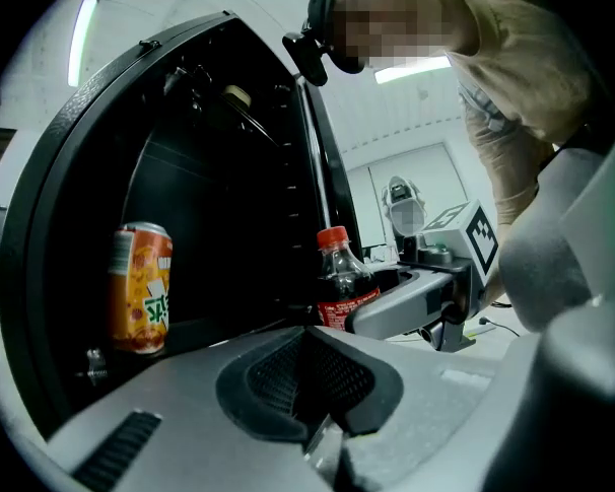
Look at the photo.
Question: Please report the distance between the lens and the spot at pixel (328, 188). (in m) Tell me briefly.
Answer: 0.32 m or so.

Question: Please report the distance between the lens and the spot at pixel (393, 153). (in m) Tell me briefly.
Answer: 2.62 m or so.

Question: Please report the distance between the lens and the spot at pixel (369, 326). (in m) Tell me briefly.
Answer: 0.09 m or so.

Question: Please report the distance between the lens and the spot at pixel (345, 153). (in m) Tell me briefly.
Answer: 3.06 m or so.

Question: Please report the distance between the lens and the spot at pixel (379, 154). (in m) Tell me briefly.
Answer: 2.75 m or so.

